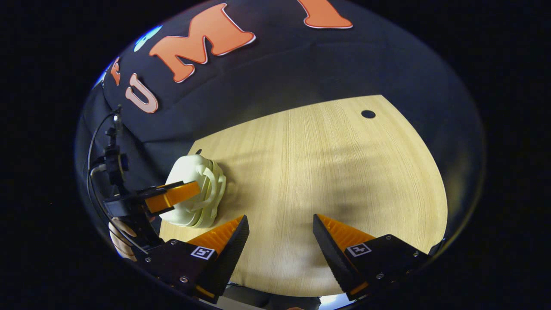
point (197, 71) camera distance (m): 0.341
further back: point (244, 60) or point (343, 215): point (244, 60)
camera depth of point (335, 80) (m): 0.394
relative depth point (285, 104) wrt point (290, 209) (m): 0.209
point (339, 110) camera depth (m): 0.469
